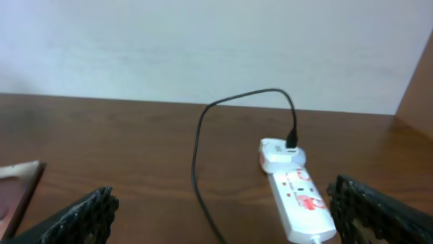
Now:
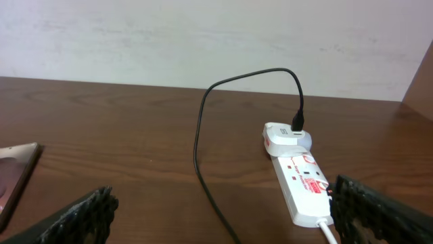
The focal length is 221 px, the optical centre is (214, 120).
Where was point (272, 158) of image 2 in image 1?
[268, 174]
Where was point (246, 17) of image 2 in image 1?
[242, 36]
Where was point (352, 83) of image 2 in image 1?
[346, 98]
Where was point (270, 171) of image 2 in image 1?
[266, 187]
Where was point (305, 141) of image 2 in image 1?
[299, 158]
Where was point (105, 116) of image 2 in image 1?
[106, 132]
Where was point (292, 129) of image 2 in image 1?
[286, 146]
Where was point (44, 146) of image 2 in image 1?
[46, 164]
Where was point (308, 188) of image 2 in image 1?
[302, 205]
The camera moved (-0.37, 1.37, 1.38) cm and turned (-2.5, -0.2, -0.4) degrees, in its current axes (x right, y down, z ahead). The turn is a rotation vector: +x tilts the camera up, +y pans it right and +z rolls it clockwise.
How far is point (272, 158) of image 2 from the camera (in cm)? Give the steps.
Match in image 1: (268, 174)
Lens distortion: small
Corrected for the turn = (268, 174) rotated by (2.5, 0.2, 0.4) degrees = (268, 164)
Shift in y = 164 − 158 = 6 px, too small to triangulate
Depth by eye ≈ 35.9 cm
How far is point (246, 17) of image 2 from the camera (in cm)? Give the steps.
Match in image 1: (242, 36)
Lens distortion: small
Corrected for the turn = (242, 36) rotated by (2.5, 0.2, 0.4) degrees = (244, 25)
Shift in y = 25 − 17 = 8 px, too small to triangulate
Depth by eye ≈ 52.8 cm
